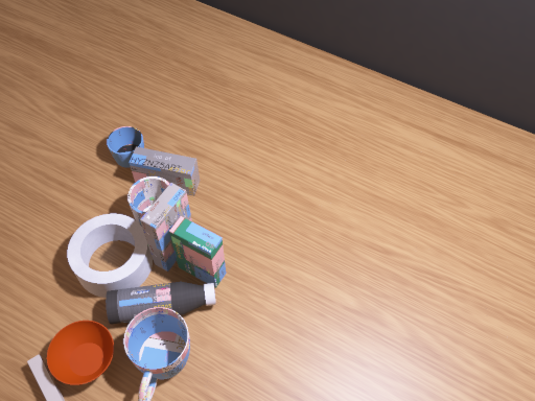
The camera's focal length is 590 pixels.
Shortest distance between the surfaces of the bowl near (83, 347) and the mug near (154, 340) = 21 mm
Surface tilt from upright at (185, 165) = 90°
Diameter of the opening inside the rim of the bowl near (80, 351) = 83 mm
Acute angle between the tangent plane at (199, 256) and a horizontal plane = 90°
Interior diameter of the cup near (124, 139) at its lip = 53 mm
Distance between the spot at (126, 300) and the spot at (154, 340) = 68 mm
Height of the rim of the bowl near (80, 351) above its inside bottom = 31 mm
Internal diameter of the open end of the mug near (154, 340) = 78 mm
